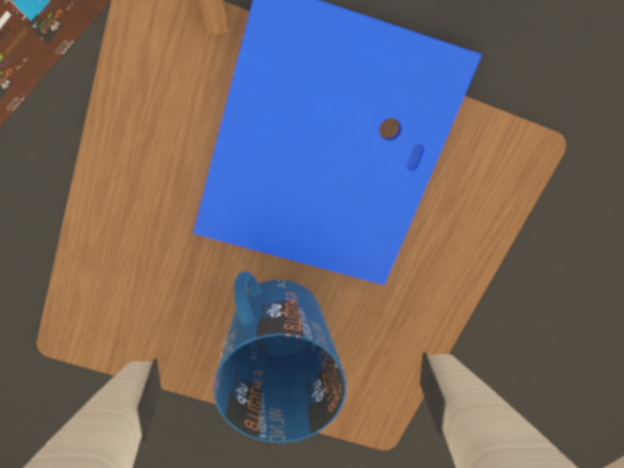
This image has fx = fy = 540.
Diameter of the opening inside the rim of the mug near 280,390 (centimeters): 9.7
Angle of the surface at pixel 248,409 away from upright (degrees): 5
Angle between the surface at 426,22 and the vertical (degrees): 90
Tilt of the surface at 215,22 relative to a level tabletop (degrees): 0
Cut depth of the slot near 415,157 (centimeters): 0.4
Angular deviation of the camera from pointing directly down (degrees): 22
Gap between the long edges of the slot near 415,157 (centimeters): 0.9
